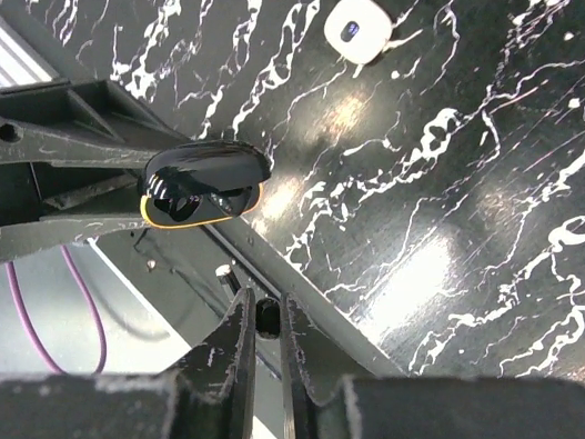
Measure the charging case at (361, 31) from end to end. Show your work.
Real size ≈ 5.5 cm
Endpoints: (335, 5), (381, 51)
Size in the image = √((381 - 335)² + (51 - 5)²) = 65 px
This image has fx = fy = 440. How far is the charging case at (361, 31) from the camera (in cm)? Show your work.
Depth = focal length × real size / size in the image = 440 × 5.5 / 65 = 37.2 cm
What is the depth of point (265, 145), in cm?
43.0
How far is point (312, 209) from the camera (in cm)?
42.1
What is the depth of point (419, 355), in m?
0.400
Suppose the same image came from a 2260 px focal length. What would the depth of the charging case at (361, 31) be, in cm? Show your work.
Depth = focal length × real size / size in the image = 2260 × 5.5 / 65 = 191.2 cm
